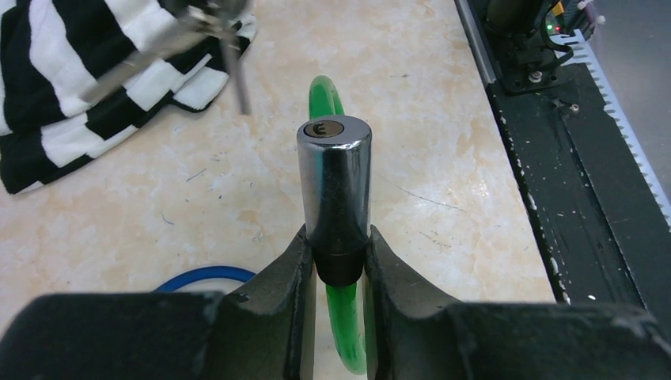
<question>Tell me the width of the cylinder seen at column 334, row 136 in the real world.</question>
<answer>2.0 centimeters</answer>
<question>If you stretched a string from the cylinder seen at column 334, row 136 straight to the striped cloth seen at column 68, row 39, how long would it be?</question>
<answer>43.4 centimeters</answer>
